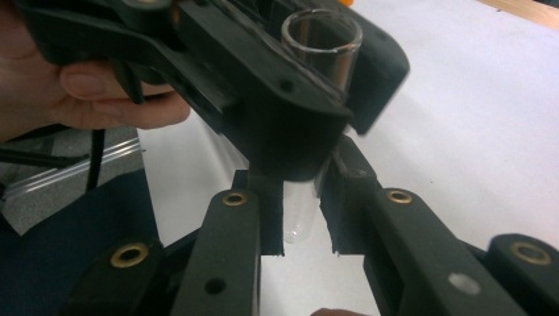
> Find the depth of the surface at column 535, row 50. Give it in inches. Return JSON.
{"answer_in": 13}
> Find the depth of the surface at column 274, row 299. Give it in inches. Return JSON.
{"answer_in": 7}
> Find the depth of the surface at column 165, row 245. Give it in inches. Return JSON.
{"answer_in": 9}
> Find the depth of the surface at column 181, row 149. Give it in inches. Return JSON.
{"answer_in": 11}
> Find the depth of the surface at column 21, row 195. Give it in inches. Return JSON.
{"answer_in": 45}
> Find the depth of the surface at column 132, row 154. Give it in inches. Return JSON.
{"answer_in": 48}
